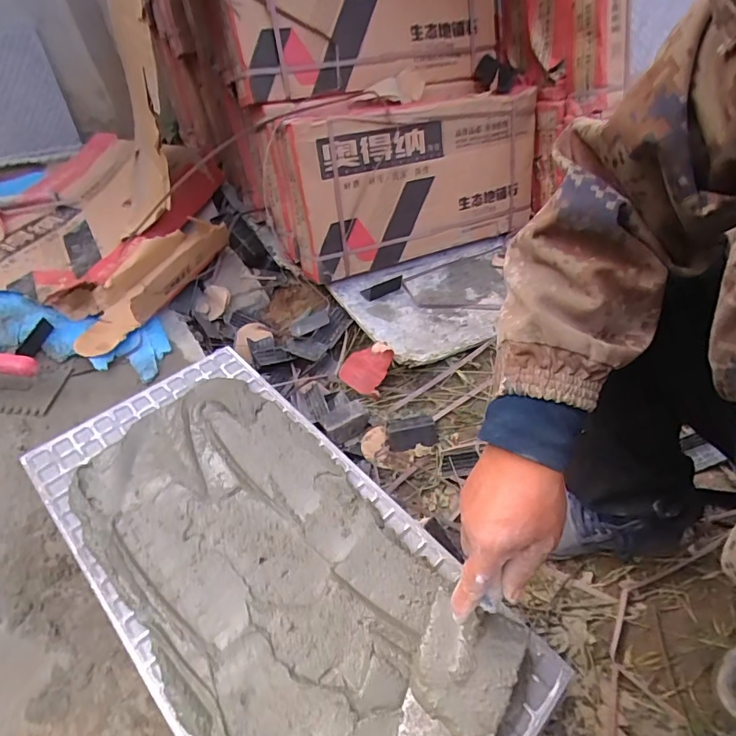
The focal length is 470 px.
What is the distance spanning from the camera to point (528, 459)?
1.189 feet

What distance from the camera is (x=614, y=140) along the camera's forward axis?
31.4 cm

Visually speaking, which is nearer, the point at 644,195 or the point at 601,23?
the point at 644,195

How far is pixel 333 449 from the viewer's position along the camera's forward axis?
0.615 meters

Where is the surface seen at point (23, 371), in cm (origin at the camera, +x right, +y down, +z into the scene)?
(-57.7, 0.6, 79.2)

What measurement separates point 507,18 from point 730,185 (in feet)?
3.620

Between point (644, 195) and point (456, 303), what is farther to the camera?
point (456, 303)

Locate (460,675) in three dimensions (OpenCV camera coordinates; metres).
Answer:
(0.081, 0.269, 0.413)

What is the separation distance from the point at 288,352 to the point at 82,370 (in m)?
0.379

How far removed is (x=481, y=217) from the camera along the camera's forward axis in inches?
45.20

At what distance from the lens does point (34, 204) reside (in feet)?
3.828

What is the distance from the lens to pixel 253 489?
567 mm

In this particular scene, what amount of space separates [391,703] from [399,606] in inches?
3.27

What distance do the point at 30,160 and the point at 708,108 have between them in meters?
1.620

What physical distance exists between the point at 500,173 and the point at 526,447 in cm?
95.3

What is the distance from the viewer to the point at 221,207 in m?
1.315

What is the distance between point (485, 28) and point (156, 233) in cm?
92.4

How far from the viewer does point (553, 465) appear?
0.360m

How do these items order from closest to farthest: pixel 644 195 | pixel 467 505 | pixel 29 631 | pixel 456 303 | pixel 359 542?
1. pixel 644 195
2. pixel 467 505
3. pixel 359 542
4. pixel 29 631
5. pixel 456 303

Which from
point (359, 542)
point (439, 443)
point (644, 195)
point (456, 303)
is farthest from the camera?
point (456, 303)

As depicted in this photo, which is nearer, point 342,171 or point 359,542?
point 359,542

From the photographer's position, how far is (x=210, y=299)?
1027 mm

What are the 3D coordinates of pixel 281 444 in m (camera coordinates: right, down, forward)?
(-0.111, 0.099, 0.609)
